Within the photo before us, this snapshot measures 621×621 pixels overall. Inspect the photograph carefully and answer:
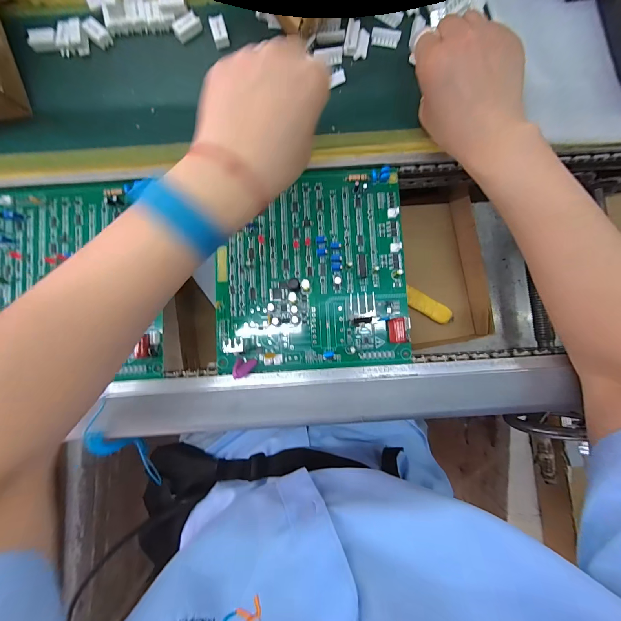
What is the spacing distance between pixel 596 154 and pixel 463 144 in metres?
0.172

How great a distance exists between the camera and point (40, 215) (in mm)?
291

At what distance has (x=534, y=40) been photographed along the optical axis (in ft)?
0.963

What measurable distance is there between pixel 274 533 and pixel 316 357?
13.5 cm

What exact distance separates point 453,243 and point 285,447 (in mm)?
331

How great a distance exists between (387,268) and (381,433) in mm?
239

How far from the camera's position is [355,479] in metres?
0.247

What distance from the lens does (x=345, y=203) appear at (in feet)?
0.953

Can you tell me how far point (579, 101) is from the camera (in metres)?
0.277

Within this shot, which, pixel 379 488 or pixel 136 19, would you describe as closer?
pixel 379 488

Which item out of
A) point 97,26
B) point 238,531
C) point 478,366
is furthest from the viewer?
point 97,26

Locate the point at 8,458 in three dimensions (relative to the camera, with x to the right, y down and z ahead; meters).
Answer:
(-0.153, 0.075, 0.153)

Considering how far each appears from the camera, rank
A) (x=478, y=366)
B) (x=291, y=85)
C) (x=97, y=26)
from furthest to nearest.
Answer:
(x=97, y=26), (x=478, y=366), (x=291, y=85)

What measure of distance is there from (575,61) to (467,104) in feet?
0.553

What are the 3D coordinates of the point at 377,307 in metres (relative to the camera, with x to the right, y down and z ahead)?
(0.062, -0.003, 0.282)

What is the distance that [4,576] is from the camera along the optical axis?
0.133 metres

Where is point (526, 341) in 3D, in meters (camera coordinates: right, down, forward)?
(0.275, 0.039, 0.386)

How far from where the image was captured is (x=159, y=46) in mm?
303

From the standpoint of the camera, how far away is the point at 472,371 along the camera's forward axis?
0.877ft

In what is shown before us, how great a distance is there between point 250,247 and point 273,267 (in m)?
0.030

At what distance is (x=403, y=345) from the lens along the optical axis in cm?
27.9

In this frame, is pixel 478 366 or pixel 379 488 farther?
pixel 478 366

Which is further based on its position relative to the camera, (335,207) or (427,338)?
(427,338)
